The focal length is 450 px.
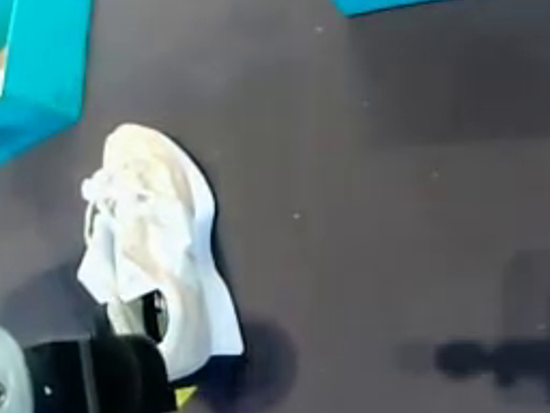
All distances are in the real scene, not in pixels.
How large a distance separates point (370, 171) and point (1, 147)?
0.62 m

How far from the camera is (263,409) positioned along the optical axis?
1.335 ft

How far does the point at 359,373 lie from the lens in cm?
36.8

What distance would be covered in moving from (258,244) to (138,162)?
14.6 cm

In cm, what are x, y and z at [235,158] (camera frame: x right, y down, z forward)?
(-4.0, -5.1, 47.0)

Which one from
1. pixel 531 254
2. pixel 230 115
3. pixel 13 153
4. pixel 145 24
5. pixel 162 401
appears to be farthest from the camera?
pixel 13 153

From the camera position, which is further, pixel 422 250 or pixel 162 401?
pixel 422 250

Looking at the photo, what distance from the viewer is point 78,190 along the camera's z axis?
60.2cm

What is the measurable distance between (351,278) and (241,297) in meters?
0.12

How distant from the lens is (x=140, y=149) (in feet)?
1.49

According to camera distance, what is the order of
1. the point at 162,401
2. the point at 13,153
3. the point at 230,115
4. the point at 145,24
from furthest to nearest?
the point at 13,153, the point at 145,24, the point at 230,115, the point at 162,401

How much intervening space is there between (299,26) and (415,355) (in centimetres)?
33.8

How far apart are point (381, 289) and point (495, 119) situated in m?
0.17

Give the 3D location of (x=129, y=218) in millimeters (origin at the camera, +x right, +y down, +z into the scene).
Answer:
(-133, 9, 403)

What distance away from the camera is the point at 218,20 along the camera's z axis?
0.51 metres

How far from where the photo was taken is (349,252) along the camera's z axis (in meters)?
0.39

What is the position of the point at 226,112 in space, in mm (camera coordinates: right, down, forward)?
(-50, -102, 485)

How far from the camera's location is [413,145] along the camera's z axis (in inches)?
14.87

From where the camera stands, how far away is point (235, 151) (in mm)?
471

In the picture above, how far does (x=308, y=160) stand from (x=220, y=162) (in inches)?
4.07

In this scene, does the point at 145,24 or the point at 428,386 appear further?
the point at 145,24

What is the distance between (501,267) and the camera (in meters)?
0.33

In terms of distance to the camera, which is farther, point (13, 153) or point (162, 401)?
point (13, 153)
